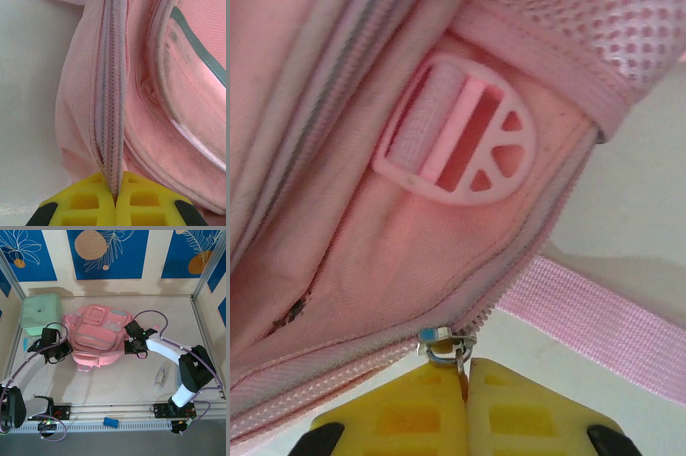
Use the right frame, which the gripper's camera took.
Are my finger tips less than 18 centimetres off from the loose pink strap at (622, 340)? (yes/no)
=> yes
